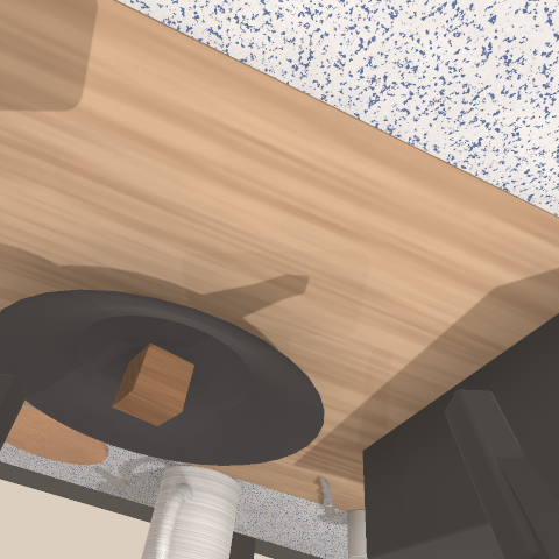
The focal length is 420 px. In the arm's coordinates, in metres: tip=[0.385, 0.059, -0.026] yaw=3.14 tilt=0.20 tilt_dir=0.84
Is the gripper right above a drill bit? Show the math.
Drill bit: pixel (327, 497)
Spot straight below the gripper: (267, 217)
Gap right in the image ≈ 0.068 m
Gap up in the image ≈ -0.267 m
Image right, in the arm's axes = (cos(yaw), sin(yaw)) = (cos(3.14), sin(3.14)) = (-1.000, 0.002)
Image up, in the arm's axes = (-sin(yaw), cos(yaw)) = (-0.002, -1.000)
Move = gap right * image right + gap up * image up = 0.068 * (-1.000, 0.002) + (-0.267) * (-0.002, -1.000) = (-0.067, 0.267) m
Target = tip + move = (0.385, 0.059) + (-0.067, 0.267) = (0.318, 0.326) m
Length of the move = sqrt((-0.067)^2 + 0.267^2) = 0.275 m
Lined up (within 0.02 m)? 0.275 >= 0.02, so no
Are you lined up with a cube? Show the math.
Cube: pixel (154, 386)
Spot straight below the gripper: (267, 217)
Gap right in the image ≈ -0.046 m
Gap up in the image ≈ -0.092 m
Image right, in the arm's axes = (cos(yaw), sin(yaw)) = (cos(3.14), sin(3.14)) = (-1.000, 0.002)
Image up, in the arm's axes = (-sin(yaw), cos(yaw)) = (-0.002, -1.000)
Move = gap right * image right + gap up * image up = -0.046 * (-1.000, 0.002) + (-0.092) * (-0.002, -1.000) = (0.046, 0.092) m
Target = tip + move = (0.385, 0.059) + (0.046, 0.092) = (0.431, 0.151) m
Length of the move = sqrt(0.046^2 + 0.092^2) = 0.103 m
Lined up (within 0.02 m)? 0.103 >= 0.02, so no
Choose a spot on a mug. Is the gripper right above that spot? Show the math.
Mug: pixel (195, 517)
Spot straight below the gripper: (267, 217)
Gap right in the image ≈ -0.033 m
Gap up in the image ≈ -0.273 m
Image right, in the arm's axes = (cos(yaw), sin(yaw)) = (cos(3.14), sin(3.14)) = (-1.000, 0.002)
Image up, in the arm's axes = (-sin(yaw), cos(yaw)) = (-0.002, -1.000)
Move = gap right * image right + gap up * image up = -0.033 * (-1.000, 0.002) + (-0.273) * (-0.002, -1.000) = (0.034, 0.273) m
Target = tip + move = (0.385, 0.059) + (0.034, 0.273) = (0.419, 0.332) m
Length of the move = sqrt(0.034^2 + 0.273^2) = 0.275 m
Lined up (within 0.02 m)? 0.275 >= 0.02, so no
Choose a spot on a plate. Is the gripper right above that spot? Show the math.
Plate: pixel (100, 341)
Spot straight below the gripper: (267, 217)
Gap right in the image ≈ -0.081 m
Gap up in the image ≈ -0.093 m
Image right, in the arm's axes = (cos(yaw), sin(yaw)) = (cos(3.14), sin(3.14)) = (-1.000, 0.002)
Image up, in the arm's axes = (-sin(yaw), cos(yaw)) = (-0.002, -1.000)
Move = gap right * image right + gap up * image up = -0.081 * (-1.000, 0.002) + (-0.093) * (-0.002, -1.000) = (0.081, 0.093) m
Target = tip + move = (0.385, 0.059) + (0.081, 0.093) = (0.466, 0.152) m
Length of the move = sqrt(0.081^2 + 0.093^2) = 0.123 m
Lined up (within 0.02 m)? 0.123 >= 0.02, so no
